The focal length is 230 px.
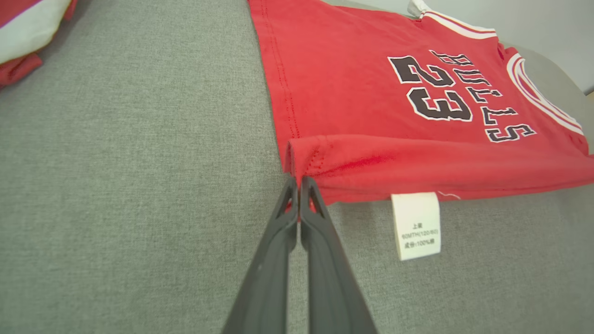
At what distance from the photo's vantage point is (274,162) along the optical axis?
0.513 feet

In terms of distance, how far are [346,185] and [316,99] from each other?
0.100 m

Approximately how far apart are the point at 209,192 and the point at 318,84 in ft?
0.413

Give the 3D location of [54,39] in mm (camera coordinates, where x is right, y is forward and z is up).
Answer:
(-186, 162, 94)

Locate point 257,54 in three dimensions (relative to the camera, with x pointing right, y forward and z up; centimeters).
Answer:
(-3.3, 19.8, 9.3)

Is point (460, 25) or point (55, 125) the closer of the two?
point (55, 125)

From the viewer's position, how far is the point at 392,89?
0.709ft

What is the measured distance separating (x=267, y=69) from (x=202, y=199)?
11.7 cm

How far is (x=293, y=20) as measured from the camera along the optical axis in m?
0.236

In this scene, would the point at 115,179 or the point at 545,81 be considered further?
the point at 545,81

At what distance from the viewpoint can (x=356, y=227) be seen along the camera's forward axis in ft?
0.502

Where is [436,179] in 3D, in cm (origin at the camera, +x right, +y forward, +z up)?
(7.9, 12.4, -1.1)

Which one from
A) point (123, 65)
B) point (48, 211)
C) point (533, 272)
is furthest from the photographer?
point (533, 272)

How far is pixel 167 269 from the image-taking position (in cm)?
12.1

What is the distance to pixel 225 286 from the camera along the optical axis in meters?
0.125

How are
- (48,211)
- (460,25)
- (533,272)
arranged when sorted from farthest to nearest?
1. (460,25)
2. (533,272)
3. (48,211)

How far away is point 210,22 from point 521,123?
1.151 ft

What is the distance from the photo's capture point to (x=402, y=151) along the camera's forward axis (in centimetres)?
12.3

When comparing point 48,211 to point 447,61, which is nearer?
point 48,211

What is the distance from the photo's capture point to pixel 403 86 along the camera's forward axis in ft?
0.728

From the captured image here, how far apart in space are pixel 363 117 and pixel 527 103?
0.864 ft

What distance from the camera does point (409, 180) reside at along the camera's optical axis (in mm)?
119

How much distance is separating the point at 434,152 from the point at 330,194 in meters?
0.069
